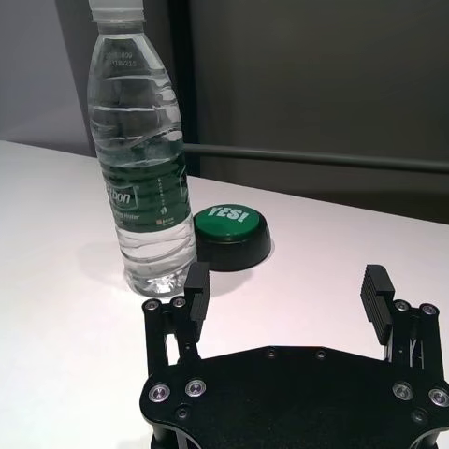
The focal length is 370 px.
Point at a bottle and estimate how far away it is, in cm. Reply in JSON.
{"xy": [132, 100], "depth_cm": 23.4}
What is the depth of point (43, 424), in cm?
22.3
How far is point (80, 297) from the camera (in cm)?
32.4
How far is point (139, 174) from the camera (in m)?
0.261
